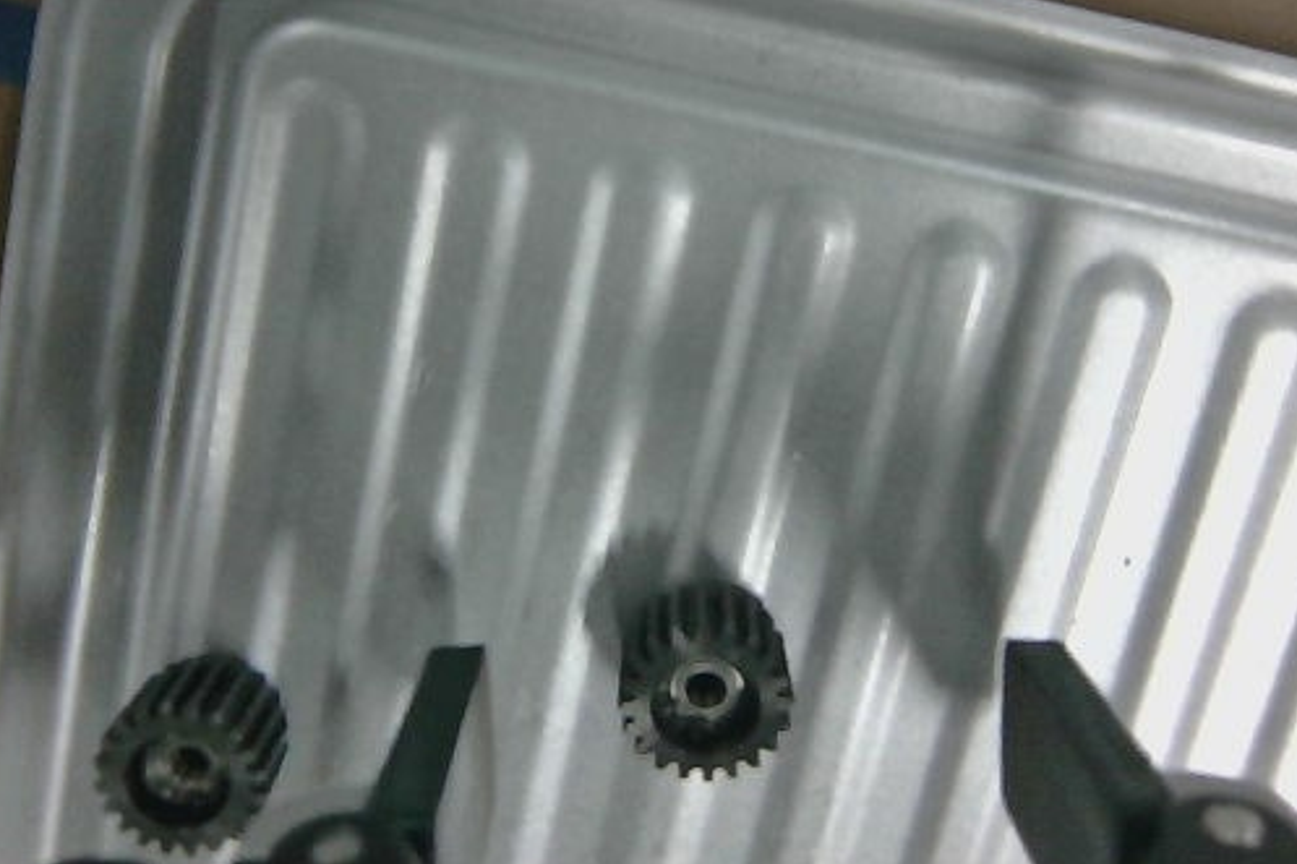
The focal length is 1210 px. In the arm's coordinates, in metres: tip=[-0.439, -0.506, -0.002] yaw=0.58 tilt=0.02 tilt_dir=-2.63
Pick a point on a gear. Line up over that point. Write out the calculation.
Gear: pixel (703, 674)
Where the gripper would land: (741, 700)
Offset right in the picture ~ -0.004 m
Offset up in the picture ~ 0.008 m
Picture right, in the arm's axes = (cos(yaw), sin(yaw)) = (cos(0.58), sin(0.58)) = (0.836, 0.548)
Picture up, in the arm's axes = (-sin(yaw), cos(yaw)) = (-0.548, 0.836)
Move = offset right * picture right + offset up * picture up = -0.004 * (0.836, 0.548) + 0.008 * (-0.548, 0.836) = (-0.008, 0.004) m
New position = tip + move = (-0.439, -0.506) + (-0.008, 0.004) = (-0.447, -0.502) m
Length of the move = sqrt((-0.008)**2 + 0.004**2) = 0.009 m
Lined up already (within 0.02 m)? 0.009 < 0.02, so yes
